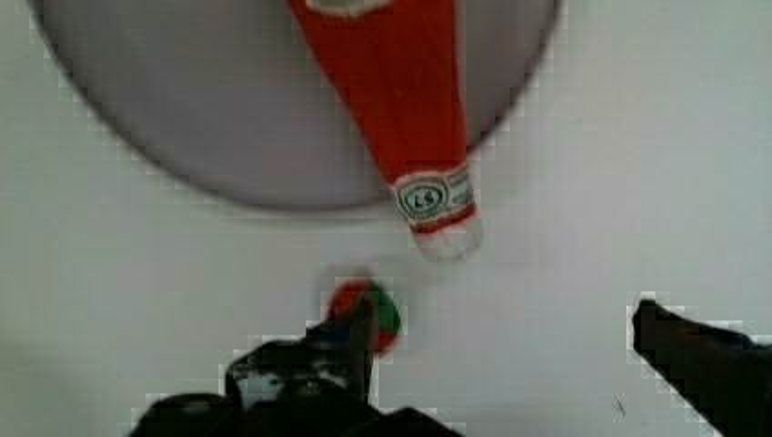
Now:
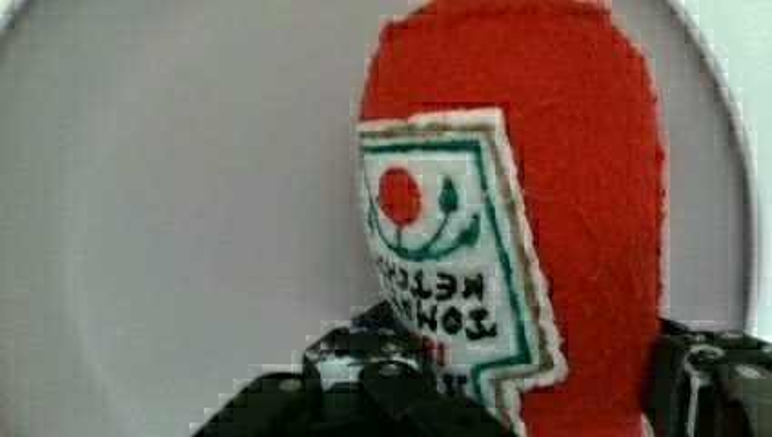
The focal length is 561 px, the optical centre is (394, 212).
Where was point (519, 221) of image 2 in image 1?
out of view
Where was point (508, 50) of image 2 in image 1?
out of view
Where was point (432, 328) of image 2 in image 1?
moved
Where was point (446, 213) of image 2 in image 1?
out of view
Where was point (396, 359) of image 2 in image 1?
on the gripper
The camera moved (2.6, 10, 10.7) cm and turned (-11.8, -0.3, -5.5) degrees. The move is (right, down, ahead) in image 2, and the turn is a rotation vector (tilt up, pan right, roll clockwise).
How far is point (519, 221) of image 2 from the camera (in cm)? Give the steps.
Match in image 1: out of view, so can't triangulate
Depth by eye: about 11.7 cm
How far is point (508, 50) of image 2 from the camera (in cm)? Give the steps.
Match in image 1: out of view, so can't triangulate
Depth by eye: about 11.3 cm
